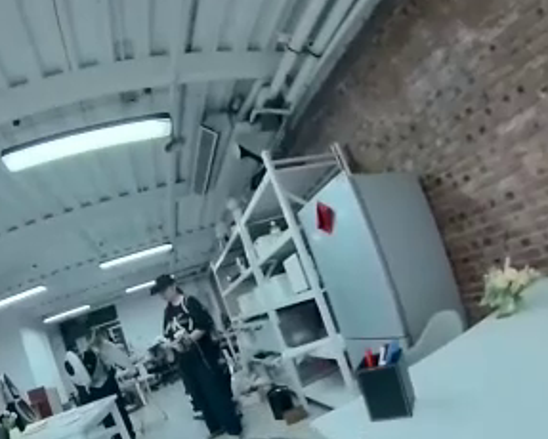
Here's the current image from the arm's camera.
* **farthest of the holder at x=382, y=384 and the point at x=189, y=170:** the point at x=189, y=170
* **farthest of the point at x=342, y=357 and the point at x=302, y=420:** the point at x=302, y=420
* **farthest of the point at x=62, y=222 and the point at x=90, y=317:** the point at x=90, y=317
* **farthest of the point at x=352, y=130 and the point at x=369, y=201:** the point at x=352, y=130
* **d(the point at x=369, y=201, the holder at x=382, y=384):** 3.5 feet
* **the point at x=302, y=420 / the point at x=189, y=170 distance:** 10.3 feet
